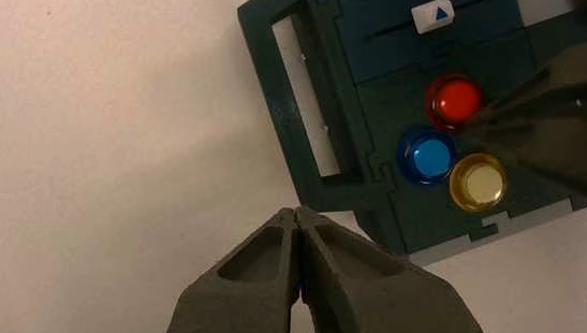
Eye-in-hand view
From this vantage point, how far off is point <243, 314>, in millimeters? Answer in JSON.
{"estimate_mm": 77}
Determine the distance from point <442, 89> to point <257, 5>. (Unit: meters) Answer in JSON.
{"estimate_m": 0.107}
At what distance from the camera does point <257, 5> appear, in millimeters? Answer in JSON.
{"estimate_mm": 237}
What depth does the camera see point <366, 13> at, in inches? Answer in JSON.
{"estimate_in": 9.6}
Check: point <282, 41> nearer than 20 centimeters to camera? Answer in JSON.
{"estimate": false}
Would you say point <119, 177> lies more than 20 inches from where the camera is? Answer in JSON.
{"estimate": false}
